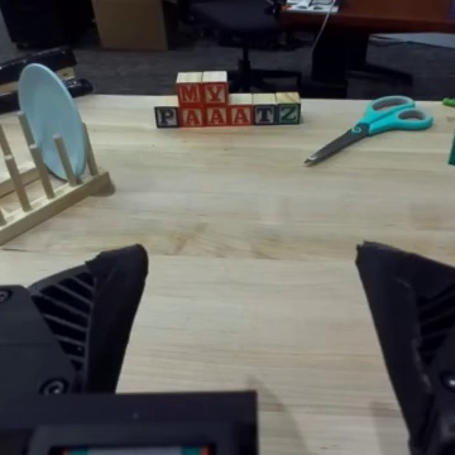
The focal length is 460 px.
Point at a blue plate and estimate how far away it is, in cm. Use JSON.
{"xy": [48, 108], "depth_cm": 44.5}
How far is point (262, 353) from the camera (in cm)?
32.9
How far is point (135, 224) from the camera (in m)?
0.44
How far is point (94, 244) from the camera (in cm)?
41.6
